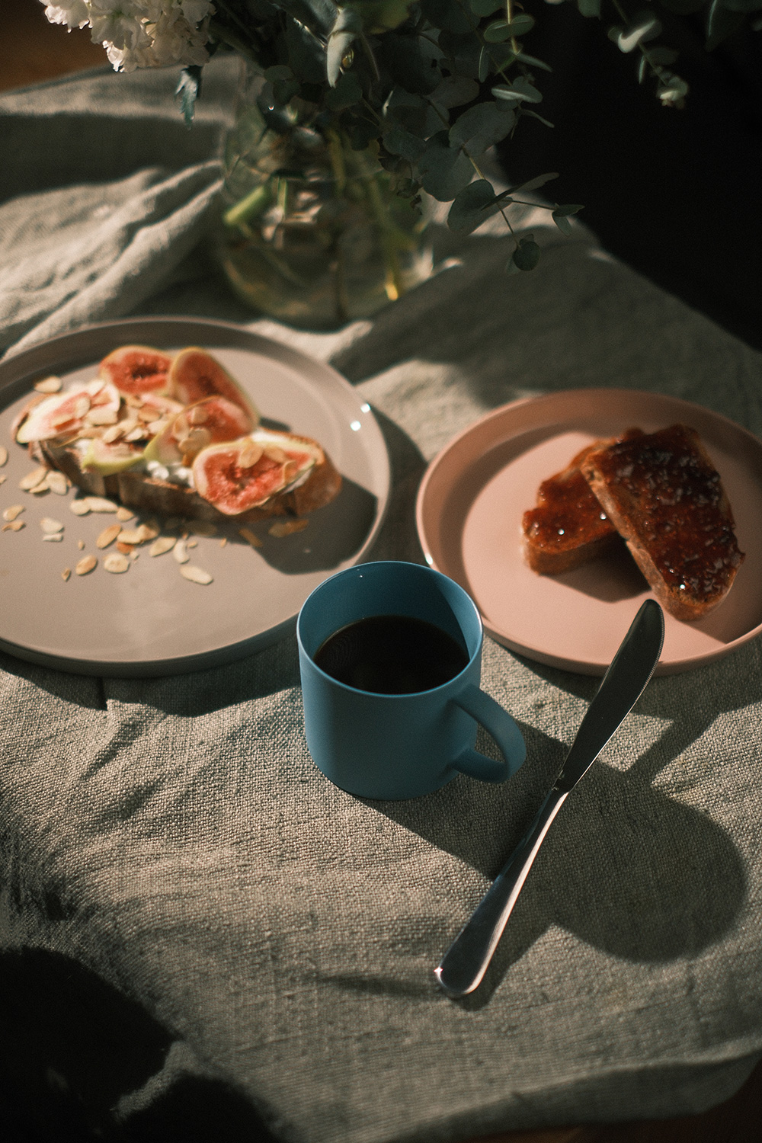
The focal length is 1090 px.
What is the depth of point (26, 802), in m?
0.435
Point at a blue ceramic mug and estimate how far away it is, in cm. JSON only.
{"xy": [398, 720], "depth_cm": 38.7}
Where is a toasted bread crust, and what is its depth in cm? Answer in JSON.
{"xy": [185, 496], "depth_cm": 52.0}
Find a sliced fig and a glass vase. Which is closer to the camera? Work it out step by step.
Sliced fig: pixel (253, 469), depth: about 52.3 cm
Glass vase: pixel (312, 217), depth: about 58.6 cm
Compare the depths: 52.3 < 58.6
Closer: sliced fig
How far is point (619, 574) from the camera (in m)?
0.513
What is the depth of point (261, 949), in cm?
40.0
